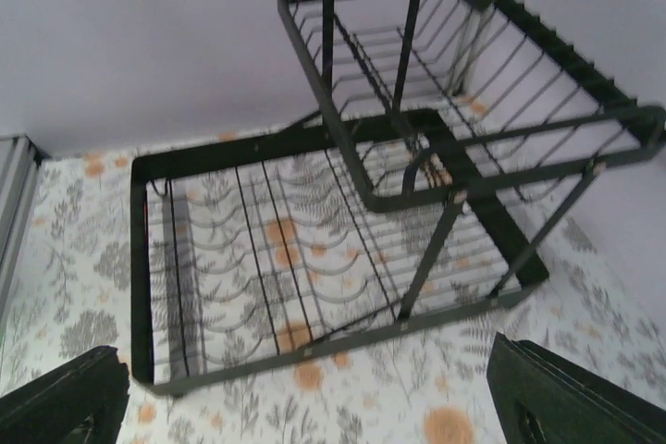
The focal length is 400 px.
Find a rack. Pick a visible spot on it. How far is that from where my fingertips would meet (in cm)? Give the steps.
Where the fingertips would meet: at (315, 366), depth ≈ 9.5 cm
Rack: at (329, 238), depth ≈ 50.5 cm
Forward = object depth - fingertip depth = 50.5 - 9.5 = 41.0 cm
Right of the fingertips ≈ 2.6 cm
Down from the fingertips ≈ -1.8 cm
Total distance = √(forward² + right² + down²) = √(41.0² + 2.6² + (-1.8)²) = 41.1 cm
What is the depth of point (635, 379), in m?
0.397
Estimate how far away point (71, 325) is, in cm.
44.2
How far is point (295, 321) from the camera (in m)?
0.440
